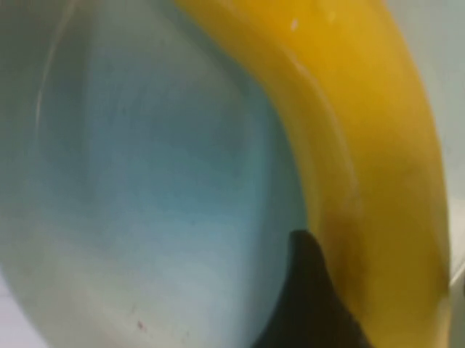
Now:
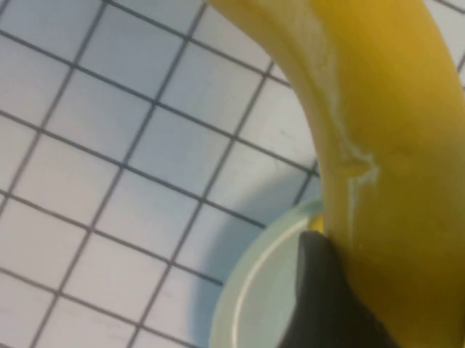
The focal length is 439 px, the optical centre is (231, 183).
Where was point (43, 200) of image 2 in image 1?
out of view
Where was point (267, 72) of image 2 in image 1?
out of view
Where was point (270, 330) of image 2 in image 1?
[104, 215]
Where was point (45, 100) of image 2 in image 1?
out of view
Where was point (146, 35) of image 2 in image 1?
out of view
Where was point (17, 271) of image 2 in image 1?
out of view
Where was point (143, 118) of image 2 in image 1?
out of view
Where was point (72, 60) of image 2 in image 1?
out of view
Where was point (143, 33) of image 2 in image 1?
out of view
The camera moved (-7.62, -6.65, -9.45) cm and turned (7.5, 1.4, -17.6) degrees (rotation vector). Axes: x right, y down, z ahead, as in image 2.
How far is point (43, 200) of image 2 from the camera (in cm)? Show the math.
Match in image 1: out of view, so can't triangulate
Estimated depth: about 25.0 cm
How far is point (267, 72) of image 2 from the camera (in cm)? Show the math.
Match in image 1: out of view, so can't triangulate
Estimated depth: about 26.1 cm
